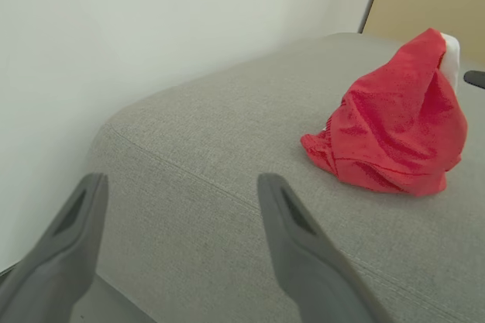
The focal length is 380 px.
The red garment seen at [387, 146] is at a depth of 0.359m.
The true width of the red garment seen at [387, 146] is 0.128m.
